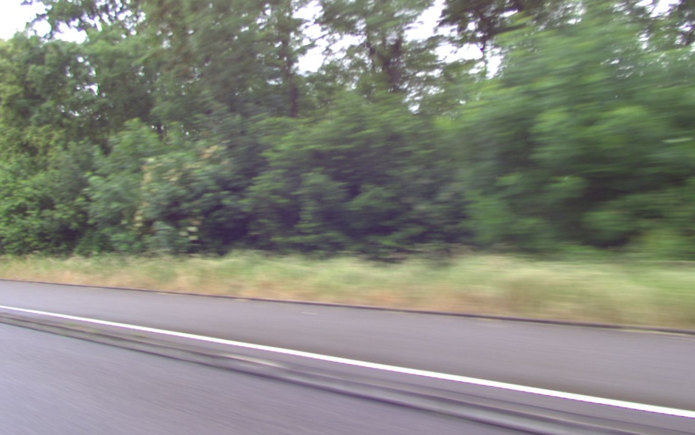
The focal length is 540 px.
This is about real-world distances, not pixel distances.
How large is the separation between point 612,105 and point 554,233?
2.34 meters

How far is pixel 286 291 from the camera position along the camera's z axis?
10.1 metres

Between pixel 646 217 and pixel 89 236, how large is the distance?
18085 millimetres

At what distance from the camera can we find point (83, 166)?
66.5 feet

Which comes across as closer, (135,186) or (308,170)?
(308,170)

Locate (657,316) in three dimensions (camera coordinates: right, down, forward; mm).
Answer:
(3646, 1146, 6482)

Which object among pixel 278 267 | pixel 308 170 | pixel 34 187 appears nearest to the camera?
pixel 278 267

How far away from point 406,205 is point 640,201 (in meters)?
4.91

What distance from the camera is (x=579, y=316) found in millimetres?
6927

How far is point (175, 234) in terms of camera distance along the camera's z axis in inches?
558

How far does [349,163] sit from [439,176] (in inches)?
90.0

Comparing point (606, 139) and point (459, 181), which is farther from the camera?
point (459, 181)

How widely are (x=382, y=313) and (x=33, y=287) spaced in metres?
12.1

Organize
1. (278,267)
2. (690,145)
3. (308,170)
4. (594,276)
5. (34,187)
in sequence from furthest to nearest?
(34,187) → (308,170) → (278,267) → (690,145) → (594,276)

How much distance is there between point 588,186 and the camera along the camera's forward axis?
9.26m

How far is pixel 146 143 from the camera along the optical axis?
676 inches

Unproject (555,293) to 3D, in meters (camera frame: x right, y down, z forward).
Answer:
(2.81, 1.00, 7.37)

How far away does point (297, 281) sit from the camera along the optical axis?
10.2m

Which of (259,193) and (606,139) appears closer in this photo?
(606,139)

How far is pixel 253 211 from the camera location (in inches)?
566

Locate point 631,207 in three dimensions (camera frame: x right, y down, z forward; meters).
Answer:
(4.74, -0.15, 9.26)

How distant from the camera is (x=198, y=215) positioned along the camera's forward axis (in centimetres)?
1460

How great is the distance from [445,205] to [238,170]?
581 cm
